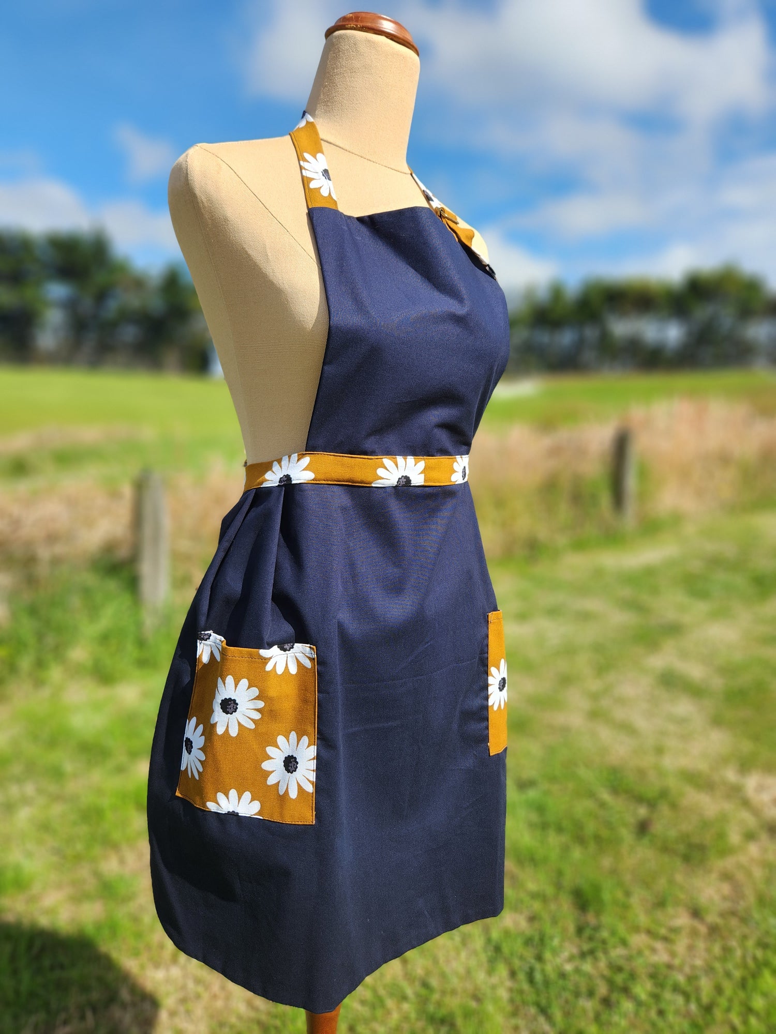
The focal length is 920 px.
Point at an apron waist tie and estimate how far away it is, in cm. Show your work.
Position in the image: (357, 470)
Edges: (245, 472), (466, 468)
Apparent span = √((466 - 245)² + (472 - 468)²) = 221 px
Actual span ≈ 25.1 cm
Depth = focal length × actual span / apparent span = 920 × 25.1 / 221 = 104.5 cm
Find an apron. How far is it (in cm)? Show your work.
Position in the image: (346, 641)
Edges: (291, 1001), (421, 188)
Apparent span = √((421 - 291)² + (1001 - 188)²) = 823 px
Actual span ≈ 92.6 cm
Depth = focal length × actual span / apparent span = 920 × 92.6 / 823 = 103.5 cm
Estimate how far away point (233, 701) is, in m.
0.993
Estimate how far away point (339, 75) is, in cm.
112.8
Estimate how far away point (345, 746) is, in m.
1.028
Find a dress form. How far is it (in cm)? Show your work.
Position in the image: (277, 232)
Edges: (246, 456), (370, 15)
Apparent span = √((370 - 246)² + (456 - 15)²) = 458 px
Actual span ≈ 51.9 cm
Depth = focal length × actual span / apparent span = 920 × 51.9 / 458 = 104.3 cm
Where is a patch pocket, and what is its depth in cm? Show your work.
Position in the image: (252, 731)
Edges: (250, 650), (256, 818)
Apparent span = √((256 - 250)² + (818 - 650)²) = 168 px
Actual span ≈ 18.2 cm
Depth = focal length × actual span / apparent span = 920 × 18.2 / 168 = 99.7 cm
